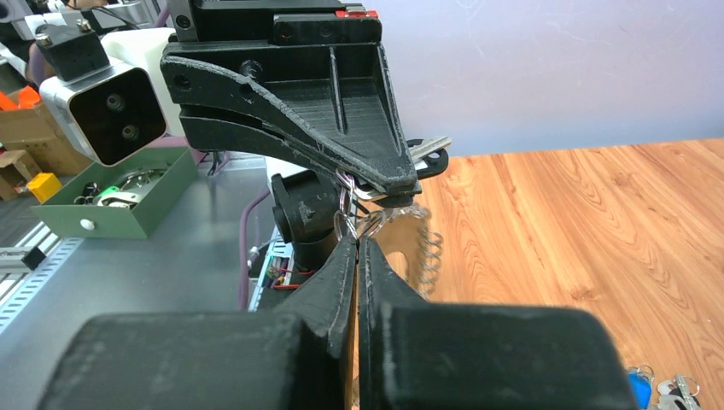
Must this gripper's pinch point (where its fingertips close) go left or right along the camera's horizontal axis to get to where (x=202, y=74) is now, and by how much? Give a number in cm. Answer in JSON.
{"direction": "left", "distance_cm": 6.1}

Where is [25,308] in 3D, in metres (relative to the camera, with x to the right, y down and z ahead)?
(-0.469, 0.149, 0.511)

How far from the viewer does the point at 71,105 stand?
0.16 meters

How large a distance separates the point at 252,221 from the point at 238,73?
18.33 inches

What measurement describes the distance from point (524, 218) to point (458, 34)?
0.32 metres

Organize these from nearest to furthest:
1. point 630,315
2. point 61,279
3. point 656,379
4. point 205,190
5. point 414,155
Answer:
point 414,155, point 656,379, point 630,315, point 61,279, point 205,190

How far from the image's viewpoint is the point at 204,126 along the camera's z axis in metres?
0.18

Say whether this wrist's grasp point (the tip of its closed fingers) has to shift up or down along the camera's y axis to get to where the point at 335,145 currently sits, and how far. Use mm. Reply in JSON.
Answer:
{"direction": "up", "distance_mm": 40}

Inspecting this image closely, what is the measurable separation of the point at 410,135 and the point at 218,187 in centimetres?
38.1

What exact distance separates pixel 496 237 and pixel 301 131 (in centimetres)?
44.0

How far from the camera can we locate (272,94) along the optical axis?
15.3 centimetres

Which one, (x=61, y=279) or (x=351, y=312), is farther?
(x=61, y=279)

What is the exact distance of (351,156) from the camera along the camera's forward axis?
140 millimetres

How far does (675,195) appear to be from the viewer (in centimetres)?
54.3

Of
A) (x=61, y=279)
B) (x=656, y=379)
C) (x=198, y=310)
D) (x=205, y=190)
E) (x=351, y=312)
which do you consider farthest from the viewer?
(x=205, y=190)

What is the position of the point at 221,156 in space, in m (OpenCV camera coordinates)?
(-0.282, -0.095, 0.755)

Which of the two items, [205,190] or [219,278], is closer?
[219,278]

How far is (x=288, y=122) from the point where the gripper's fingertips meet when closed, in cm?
5.7

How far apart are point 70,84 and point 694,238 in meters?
0.66

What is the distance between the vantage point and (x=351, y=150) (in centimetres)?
14.3

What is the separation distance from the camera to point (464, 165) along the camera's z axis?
66.6cm

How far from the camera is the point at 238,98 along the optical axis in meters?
0.16

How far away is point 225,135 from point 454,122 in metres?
0.59

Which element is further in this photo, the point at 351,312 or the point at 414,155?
the point at 414,155

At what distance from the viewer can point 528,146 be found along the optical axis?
716 mm

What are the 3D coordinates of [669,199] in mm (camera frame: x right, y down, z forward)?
(463, -5, 538)

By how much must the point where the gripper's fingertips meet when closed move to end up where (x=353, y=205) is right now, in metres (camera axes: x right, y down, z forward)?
(0.004, -0.017, -0.001)
